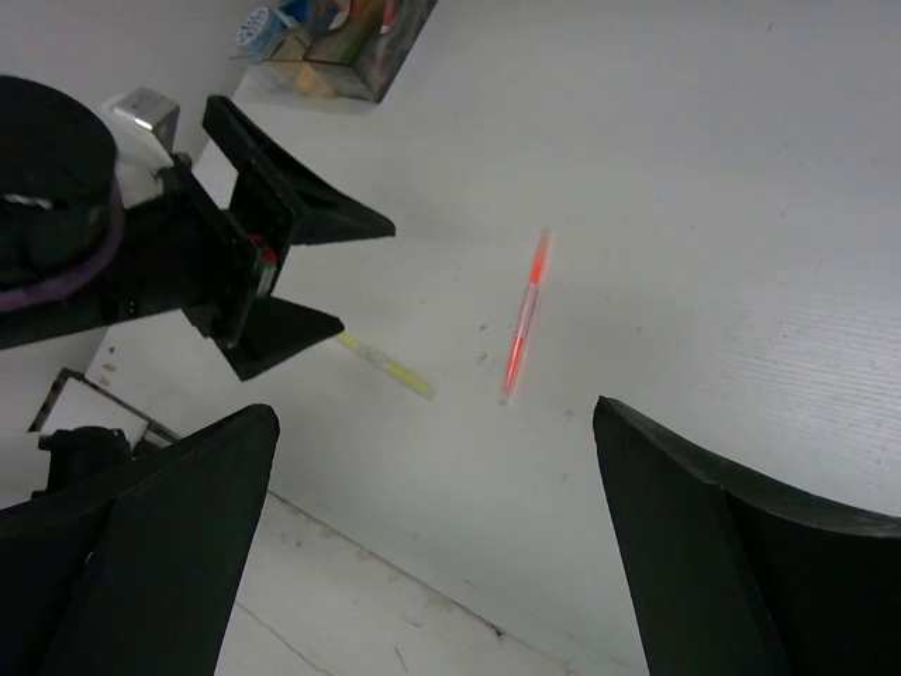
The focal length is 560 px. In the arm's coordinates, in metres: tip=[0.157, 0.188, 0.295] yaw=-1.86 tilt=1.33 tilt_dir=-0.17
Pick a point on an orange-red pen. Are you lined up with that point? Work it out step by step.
Orange-red pen: pixel (527, 310)
Going straight down, the gripper lands at: (627, 523)
Offset right in the picture ≈ -0.056 m
Offset up in the picture ≈ 0.172 m
Picture right, in the arm's axes = (cos(yaw), sin(yaw)) = (cos(-1.86), sin(-1.86)) = (-0.285, -0.958)
Picture up, in the arm's axes = (-sin(yaw), cos(yaw)) = (0.958, -0.285)
Move = offset right * picture right + offset up * picture up = -0.056 * (-0.285, -0.958) + 0.172 * (0.958, -0.285) = (0.181, 0.005) m
New position = tip + move = (0.157, 0.188) + (0.181, 0.005) = (0.338, 0.193) m
Distance to move = sqrt(0.181^2 + 0.005^2) = 0.181 m
Lined up (within 0.02 m)? 0.181 >= 0.02, so no
